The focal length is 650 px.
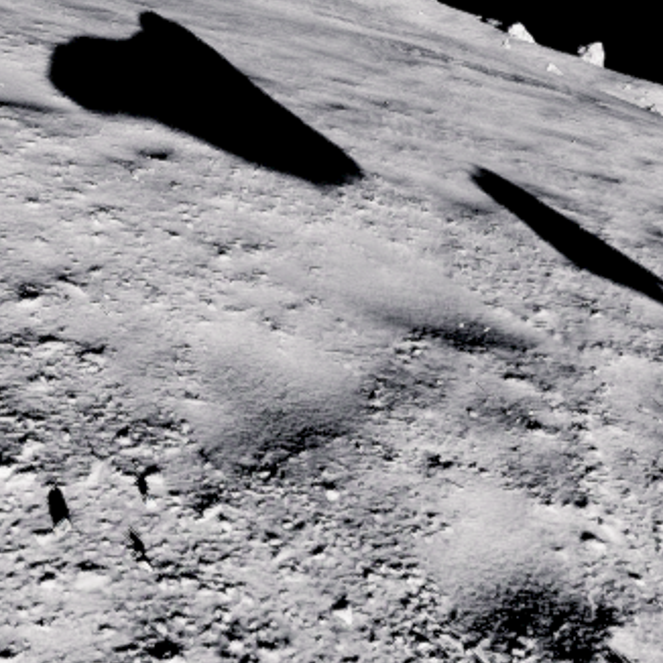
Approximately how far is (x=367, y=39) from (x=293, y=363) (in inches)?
547

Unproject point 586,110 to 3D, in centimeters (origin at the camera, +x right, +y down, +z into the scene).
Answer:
(557, -497, 1484)

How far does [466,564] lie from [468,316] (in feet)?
6.90

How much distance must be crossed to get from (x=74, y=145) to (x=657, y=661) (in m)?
4.56

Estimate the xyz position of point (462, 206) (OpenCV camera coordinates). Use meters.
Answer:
(1.25, -1.26, 6.50)

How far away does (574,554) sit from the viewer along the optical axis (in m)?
3.03

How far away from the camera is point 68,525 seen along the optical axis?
214 cm

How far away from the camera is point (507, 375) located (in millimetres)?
4079

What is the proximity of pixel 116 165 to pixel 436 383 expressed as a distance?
2810mm

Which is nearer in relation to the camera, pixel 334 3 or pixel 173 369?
pixel 173 369

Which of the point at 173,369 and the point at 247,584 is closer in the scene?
the point at 247,584

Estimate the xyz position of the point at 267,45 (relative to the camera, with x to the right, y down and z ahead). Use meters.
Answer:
(-1.15, -5.11, 11.03)

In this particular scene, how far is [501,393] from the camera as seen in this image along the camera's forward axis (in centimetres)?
388

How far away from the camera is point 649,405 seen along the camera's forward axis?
4.37 m

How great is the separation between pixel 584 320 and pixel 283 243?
2.33 m

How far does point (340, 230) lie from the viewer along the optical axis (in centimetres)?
502

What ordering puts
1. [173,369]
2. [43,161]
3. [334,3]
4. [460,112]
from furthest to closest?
[334,3] > [460,112] > [43,161] > [173,369]

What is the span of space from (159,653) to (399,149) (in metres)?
6.52

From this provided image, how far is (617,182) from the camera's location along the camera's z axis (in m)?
9.71

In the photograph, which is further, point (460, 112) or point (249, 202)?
point (460, 112)

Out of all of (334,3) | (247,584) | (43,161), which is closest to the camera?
(247,584)

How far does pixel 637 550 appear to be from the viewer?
3.20 metres

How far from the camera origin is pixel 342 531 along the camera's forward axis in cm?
264
